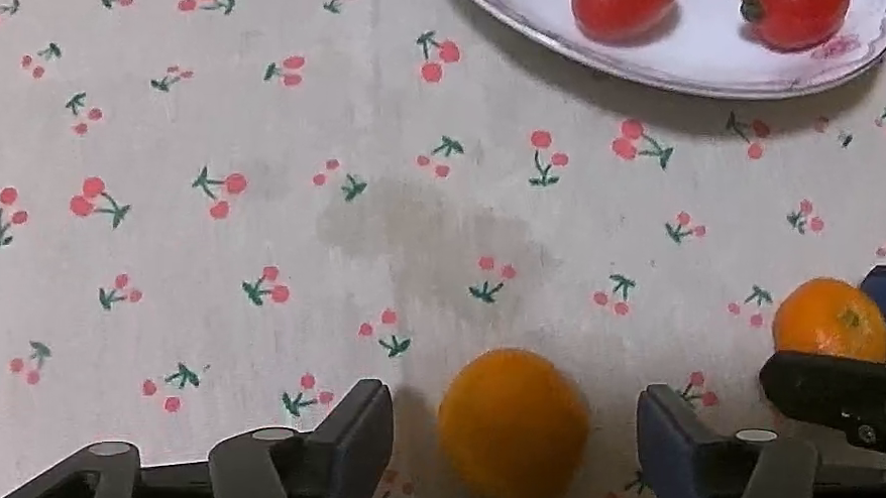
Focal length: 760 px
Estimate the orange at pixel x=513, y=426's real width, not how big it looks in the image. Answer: Around 3.2 cm, I'd say.
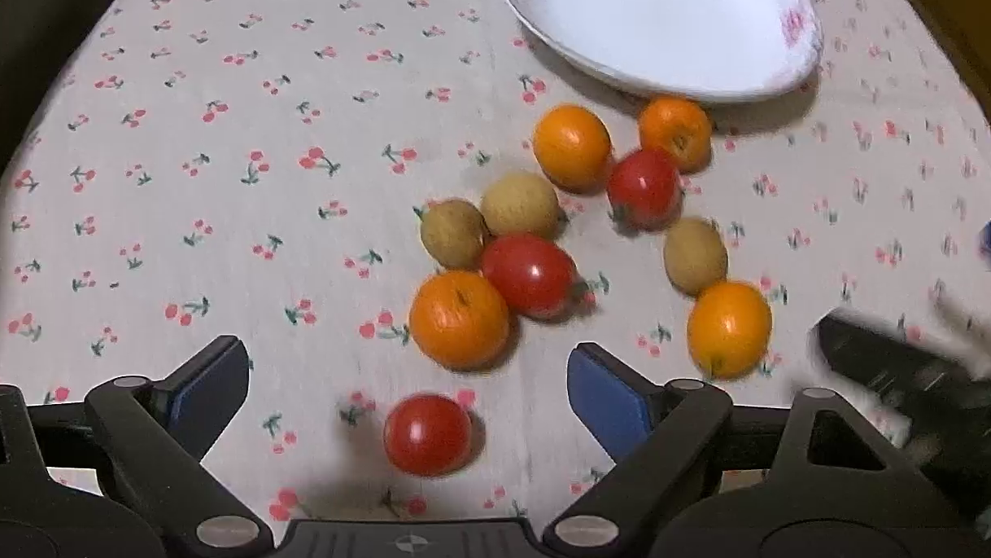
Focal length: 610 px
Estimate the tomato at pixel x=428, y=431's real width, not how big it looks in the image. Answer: Around 2.8 cm, I'd say.
